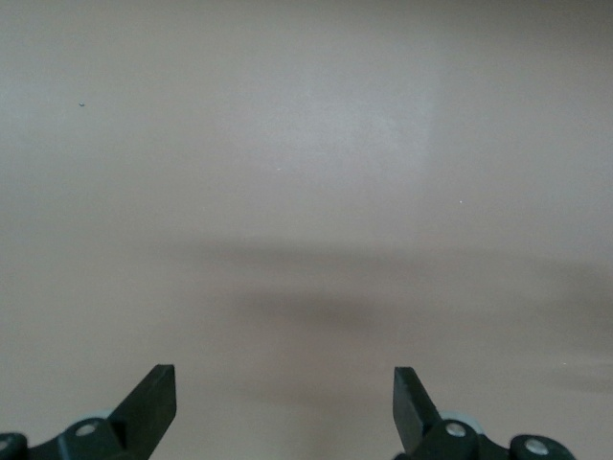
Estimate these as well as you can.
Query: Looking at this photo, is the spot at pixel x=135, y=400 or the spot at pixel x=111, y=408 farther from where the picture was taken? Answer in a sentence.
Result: The spot at pixel x=111, y=408 is the more distant one.
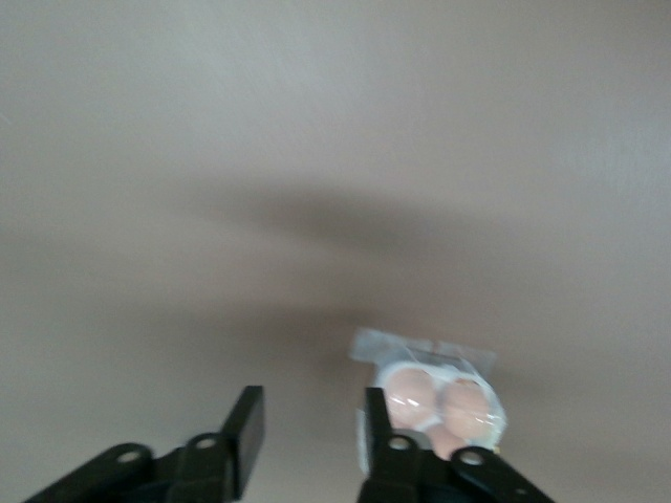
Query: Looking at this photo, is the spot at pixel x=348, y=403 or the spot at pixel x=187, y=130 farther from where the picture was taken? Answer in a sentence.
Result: The spot at pixel x=348, y=403 is the more distant one.
